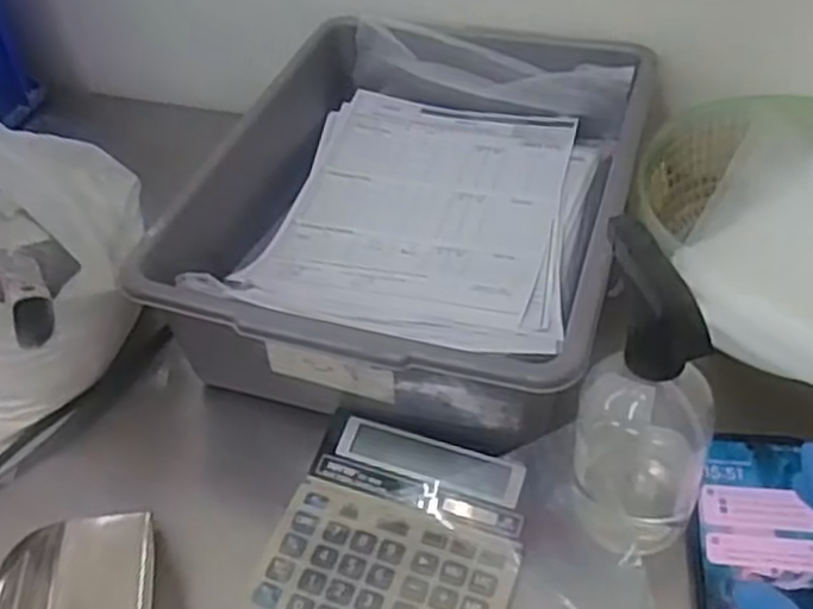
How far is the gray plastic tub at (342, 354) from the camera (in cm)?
66.7
